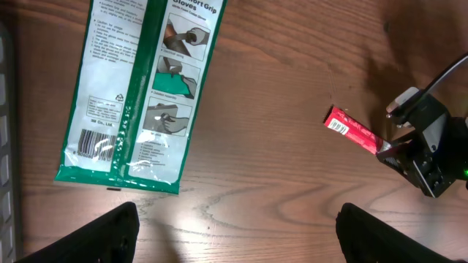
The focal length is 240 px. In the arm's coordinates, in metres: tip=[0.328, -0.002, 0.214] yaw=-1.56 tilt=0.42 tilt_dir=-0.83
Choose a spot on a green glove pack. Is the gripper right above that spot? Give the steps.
Green glove pack: pixel (150, 36)
Where the gripper would land: (181, 130)
Gap right in the image ≈ -0.030 m
Gap up in the image ≈ 0.105 m
Image right, in the arm's axes = (cos(yaw), sin(yaw)) = (cos(-1.56), sin(-1.56)) = (0.011, -1.000)
Image up, in the arm's axes = (-sin(yaw), cos(yaw)) = (1.000, 0.011)
Move = gap right × image right + gap up × image up = -0.030 × (0.011, -1.000) + 0.105 × (1.000, 0.011) = (0.105, 0.031) m
Goal = tip + move = (0.328, -0.002) + (0.105, 0.031) = (0.433, 0.029) m
Length of the move = √(0.105² + 0.031²) = 0.109 m
Lined up (within 0.02 m)? 0.109 ≥ 0.02, so no
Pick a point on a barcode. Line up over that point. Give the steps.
Barcode: pixel (96, 142)
Where the gripper would land: (181, 130)
Gap right in the image ≈ -0.093 m
Gap up in the image ≈ -0.011 m
Image right, in the arm's axes = (cos(yaw), sin(yaw)) = (cos(-1.56), sin(-1.56)) = (0.011, -1.000)
Image up, in the arm's axes = (-sin(yaw), cos(yaw)) = (1.000, 0.011)
Move = gap right × image right + gap up × image up = -0.093 × (0.011, -1.000) + (-0.011) × (1.000, 0.011) = (-0.012, 0.093) m
Goal = tip + move = (0.328, -0.002) + (-0.012, 0.093) = (0.316, 0.091) m
Length of the move = √((-0.012)² + 0.093²) = 0.094 m
Lined up already (within 0.02 m)? 0.094 ≥ 0.02, so no
